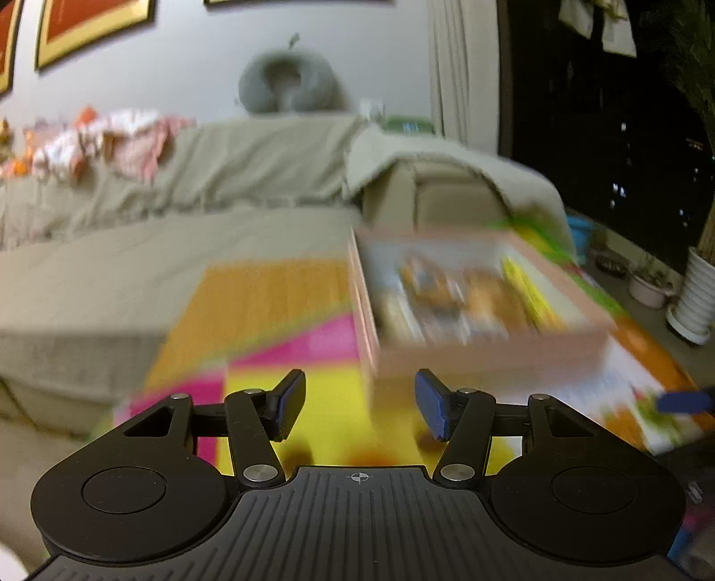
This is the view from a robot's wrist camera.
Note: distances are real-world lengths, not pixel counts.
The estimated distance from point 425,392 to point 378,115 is 121.7 cm.
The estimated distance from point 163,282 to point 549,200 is 67.4 cm.
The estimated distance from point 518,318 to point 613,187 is 268.4 cm.
